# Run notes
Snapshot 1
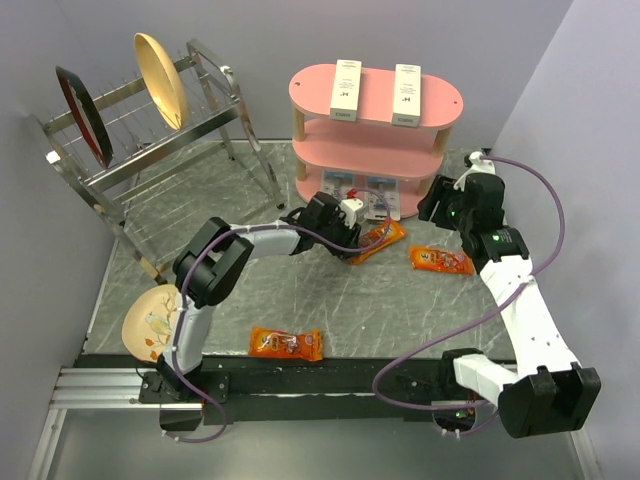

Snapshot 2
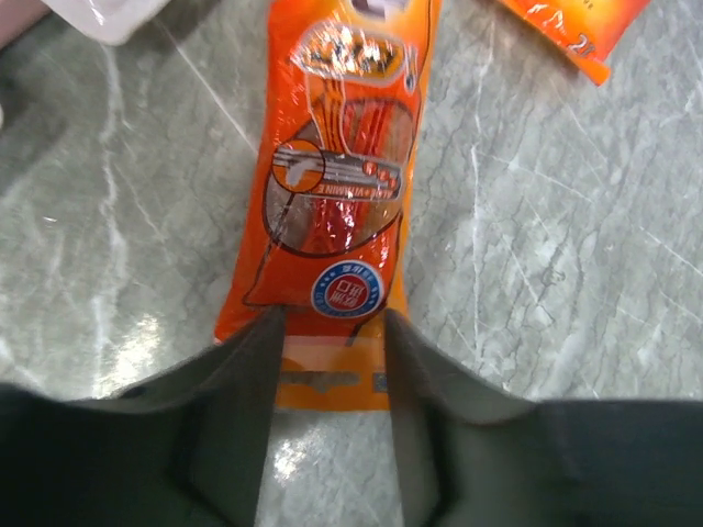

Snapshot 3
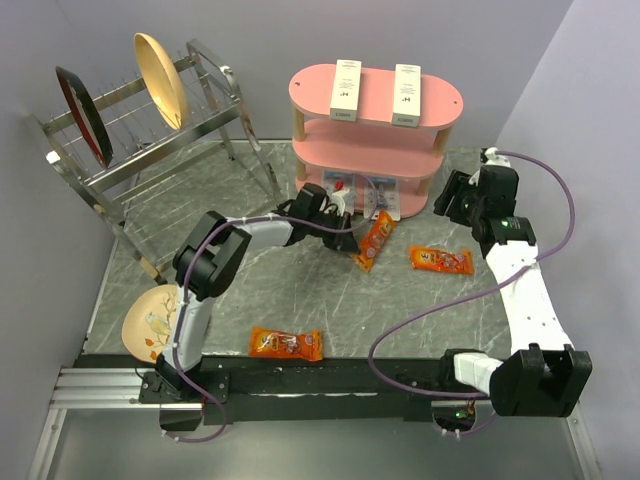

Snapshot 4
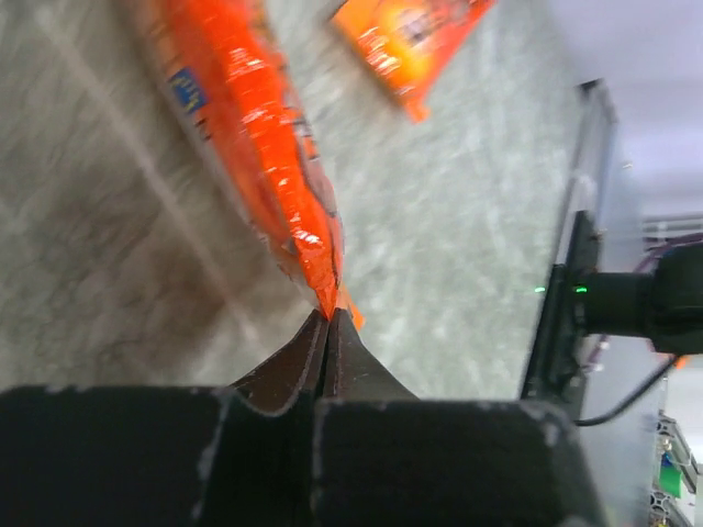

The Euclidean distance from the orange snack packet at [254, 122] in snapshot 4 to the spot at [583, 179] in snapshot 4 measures 46.3cm.
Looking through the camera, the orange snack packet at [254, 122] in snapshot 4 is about 12.8cm away.
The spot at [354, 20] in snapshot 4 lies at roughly 21.7cm from the camera.
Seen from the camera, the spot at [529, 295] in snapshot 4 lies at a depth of 38.4cm.
